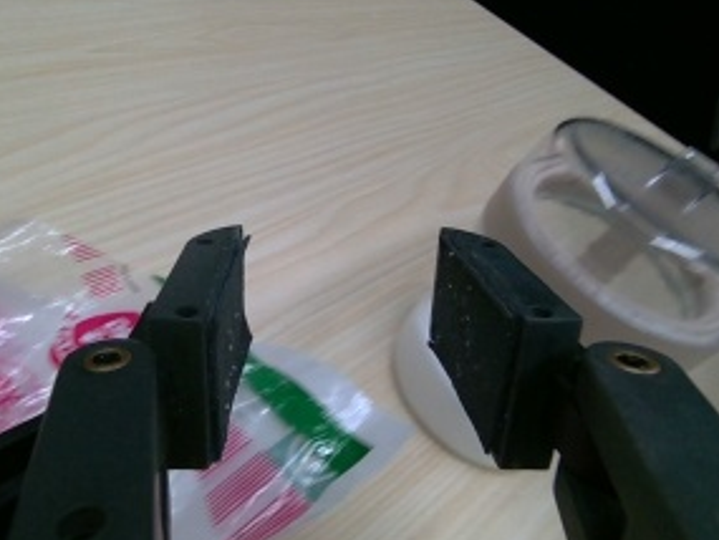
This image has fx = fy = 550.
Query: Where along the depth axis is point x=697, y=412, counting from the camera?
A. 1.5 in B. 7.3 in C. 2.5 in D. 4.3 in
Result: C.
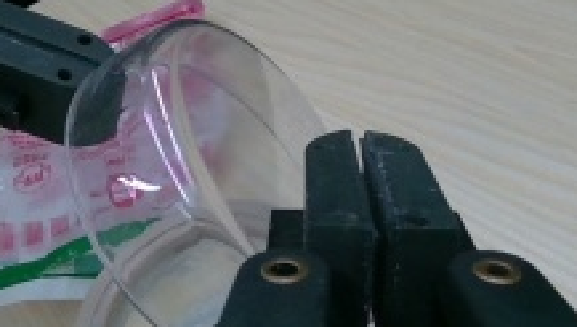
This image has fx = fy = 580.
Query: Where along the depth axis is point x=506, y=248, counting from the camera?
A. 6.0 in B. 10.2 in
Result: B.
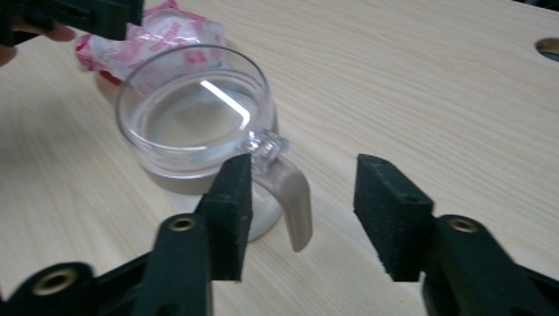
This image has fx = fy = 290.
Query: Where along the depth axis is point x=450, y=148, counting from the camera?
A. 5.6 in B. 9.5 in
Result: B.
